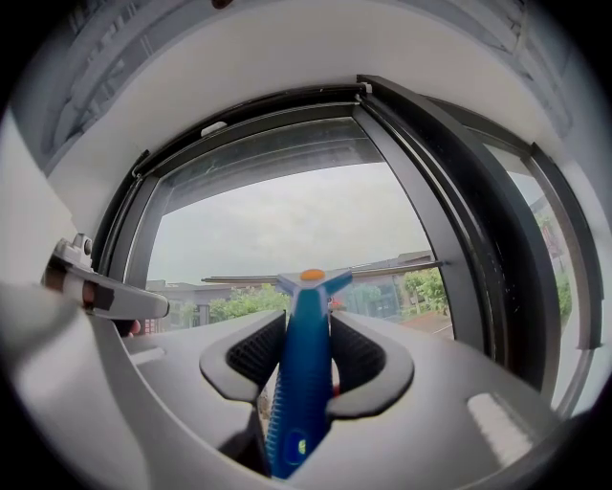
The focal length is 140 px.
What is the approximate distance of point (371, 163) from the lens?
27.7 centimetres

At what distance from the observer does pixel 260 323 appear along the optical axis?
7.4cm

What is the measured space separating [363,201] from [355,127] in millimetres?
258

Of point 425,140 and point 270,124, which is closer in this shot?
point 425,140

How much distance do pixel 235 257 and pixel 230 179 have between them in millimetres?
215

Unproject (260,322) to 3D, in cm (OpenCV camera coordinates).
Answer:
(-2.8, 4.8, 7.6)

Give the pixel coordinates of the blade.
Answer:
(325,278)

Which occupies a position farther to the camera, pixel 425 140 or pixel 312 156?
pixel 312 156

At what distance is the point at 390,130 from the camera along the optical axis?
21.2 centimetres

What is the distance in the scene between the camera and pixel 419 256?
0.20 metres

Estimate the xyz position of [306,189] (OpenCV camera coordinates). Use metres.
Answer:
(-0.004, -0.103, 0.278)

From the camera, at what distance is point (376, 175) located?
0.867 ft

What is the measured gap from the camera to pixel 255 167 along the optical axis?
32.8cm

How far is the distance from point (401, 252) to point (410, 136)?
195 mm

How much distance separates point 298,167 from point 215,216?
0.22 m

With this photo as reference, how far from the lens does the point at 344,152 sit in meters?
0.30

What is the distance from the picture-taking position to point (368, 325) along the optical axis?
0.07 metres
